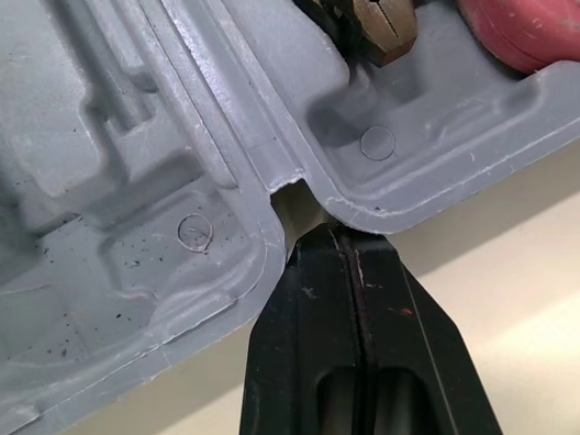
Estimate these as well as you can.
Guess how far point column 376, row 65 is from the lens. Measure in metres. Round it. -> 0.10 metres, roughly.
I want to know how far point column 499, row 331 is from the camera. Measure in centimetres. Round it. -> About 12 centimetres.
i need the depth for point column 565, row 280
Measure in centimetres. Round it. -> 12 centimetres, roughly.
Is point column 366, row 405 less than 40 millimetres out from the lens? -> no
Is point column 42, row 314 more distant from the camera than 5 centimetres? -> yes
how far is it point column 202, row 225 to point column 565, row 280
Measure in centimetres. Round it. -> Best guess: 10 centimetres.
